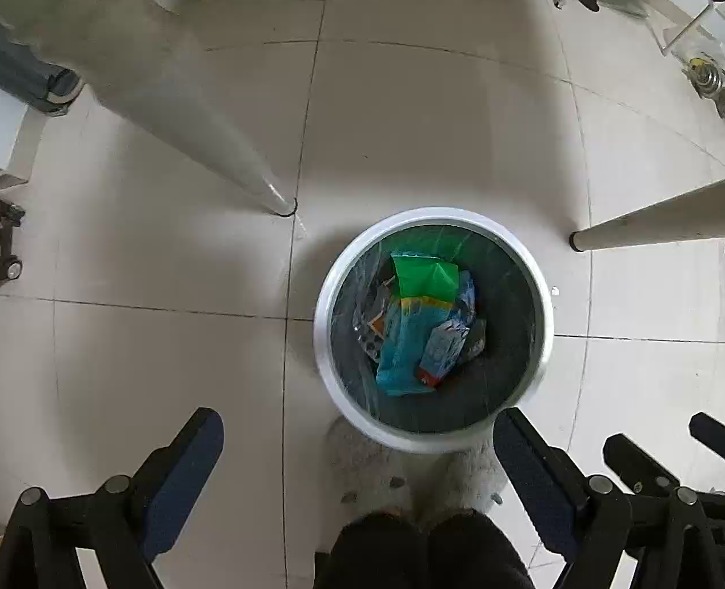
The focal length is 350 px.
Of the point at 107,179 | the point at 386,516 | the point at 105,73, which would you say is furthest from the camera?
the point at 107,179

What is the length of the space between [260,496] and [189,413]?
21.0 cm

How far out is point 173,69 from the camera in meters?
0.155

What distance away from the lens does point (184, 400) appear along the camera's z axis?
57.3 cm

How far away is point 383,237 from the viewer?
37.3cm

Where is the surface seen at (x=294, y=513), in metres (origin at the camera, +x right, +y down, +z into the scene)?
(-0.130, 0.420, 0.575)

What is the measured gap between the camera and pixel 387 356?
0.457m

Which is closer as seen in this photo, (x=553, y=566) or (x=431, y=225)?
(x=431, y=225)

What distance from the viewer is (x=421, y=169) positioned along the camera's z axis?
1.978 ft

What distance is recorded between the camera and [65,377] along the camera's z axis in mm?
562

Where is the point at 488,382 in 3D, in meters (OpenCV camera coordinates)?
(0.152, 0.104, 0.395)

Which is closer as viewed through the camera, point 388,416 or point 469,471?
point 388,416

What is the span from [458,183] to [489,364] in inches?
13.57

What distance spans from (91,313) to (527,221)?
892 millimetres

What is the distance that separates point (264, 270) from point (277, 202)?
0.128 m

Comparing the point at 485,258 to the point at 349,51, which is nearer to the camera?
the point at 485,258

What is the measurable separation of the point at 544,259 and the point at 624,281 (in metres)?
0.226

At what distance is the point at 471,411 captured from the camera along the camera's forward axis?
37.0 cm

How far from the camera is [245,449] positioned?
1.887 feet

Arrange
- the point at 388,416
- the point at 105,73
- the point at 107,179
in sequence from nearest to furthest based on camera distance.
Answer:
the point at 105,73 < the point at 388,416 < the point at 107,179

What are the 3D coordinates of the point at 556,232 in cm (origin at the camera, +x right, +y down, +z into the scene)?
(37.9, -12.4, 60.8)

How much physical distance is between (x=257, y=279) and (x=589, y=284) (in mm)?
640

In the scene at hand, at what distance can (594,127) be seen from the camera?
620 mm
